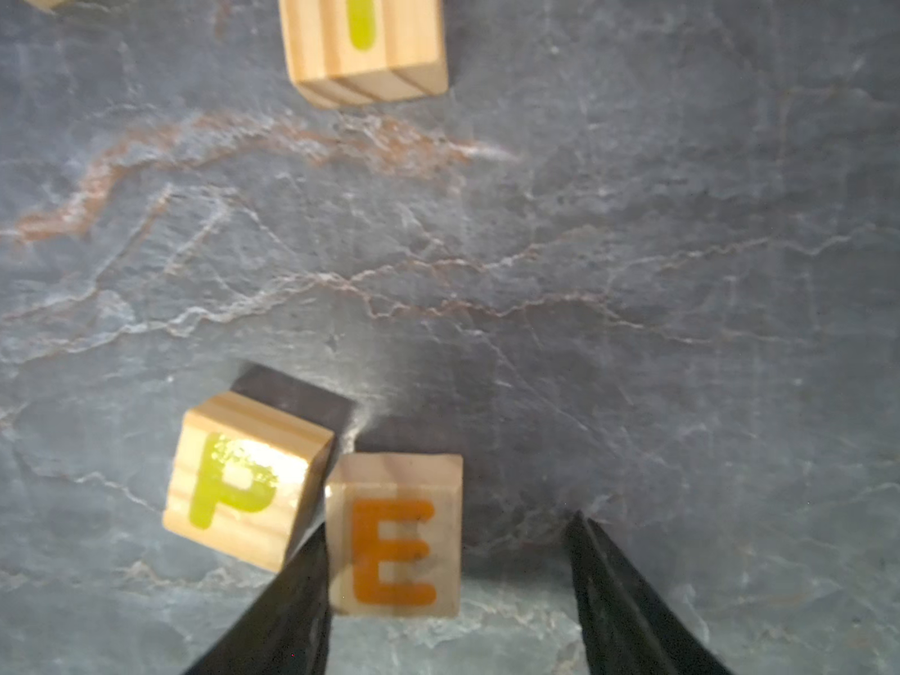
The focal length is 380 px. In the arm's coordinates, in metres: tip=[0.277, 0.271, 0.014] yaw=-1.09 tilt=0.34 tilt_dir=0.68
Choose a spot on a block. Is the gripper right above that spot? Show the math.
Block: at (251, 460)
Going straight down, the gripper lands at: (454, 546)
Gap right in the image ~ -0.045 m
Gap up in the image ~ 0.024 m
Image right, in the arm's axes = (cos(yaw), sin(yaw)) = (cos(-1.09), sin(-1.09)) = (0.462, -0.887)
Image up, in the arm's axes = (-sin(yaw), cos(yaw)) = (0.887, 0.462)
Move = gap right * image right + gap up * image up = -0.045 * (0.462, -0.887) + 0.024 * (0.887, 0.462) = (0.000, 0.051) m
New position = tip + move = (0.277, 0.271) + (0.000, 0.051) = (0.277, 0.322) m
Length of the move = sqrt(0.000**2 + 0.051**2) = 0.051 m
Lined up (within 0.02 m)? 0.051 >= 0.02, so no
